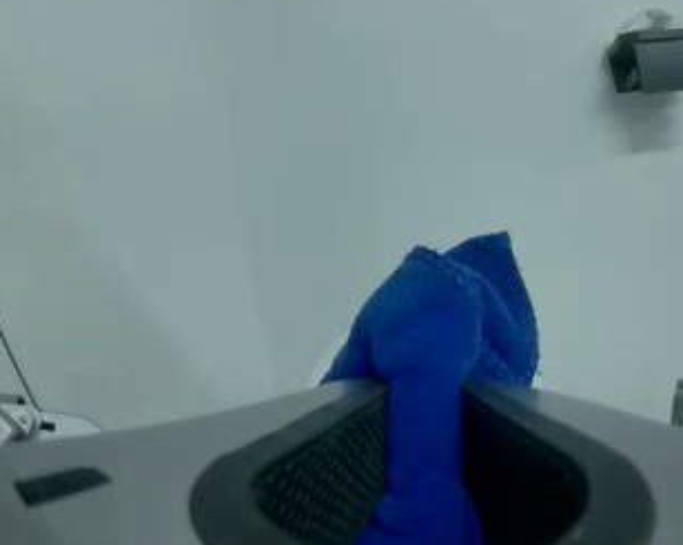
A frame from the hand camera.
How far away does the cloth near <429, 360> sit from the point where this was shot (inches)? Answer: 4.0 in
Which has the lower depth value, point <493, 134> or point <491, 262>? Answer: point <491, 262>
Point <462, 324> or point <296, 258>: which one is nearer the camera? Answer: point <462, 324>
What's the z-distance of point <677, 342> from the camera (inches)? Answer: 21.1 in
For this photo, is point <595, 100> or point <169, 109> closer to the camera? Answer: point <595, 100>
